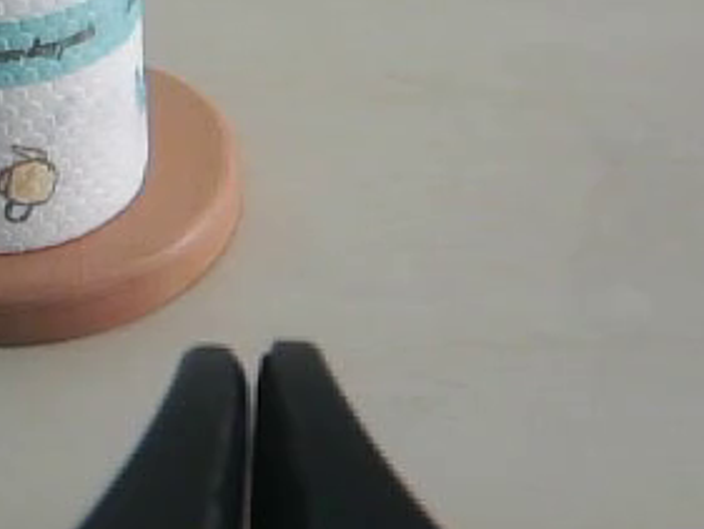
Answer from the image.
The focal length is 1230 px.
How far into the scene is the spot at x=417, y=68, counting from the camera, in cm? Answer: 48.1 cm.
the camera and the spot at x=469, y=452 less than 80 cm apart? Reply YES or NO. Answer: YES.
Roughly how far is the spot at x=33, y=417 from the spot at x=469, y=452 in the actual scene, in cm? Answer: 11.9 cm.
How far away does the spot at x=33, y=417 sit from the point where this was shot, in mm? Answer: 345 mm.
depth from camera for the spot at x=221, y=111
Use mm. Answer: 457 mm.
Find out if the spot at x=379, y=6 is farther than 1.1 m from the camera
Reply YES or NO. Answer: NO.
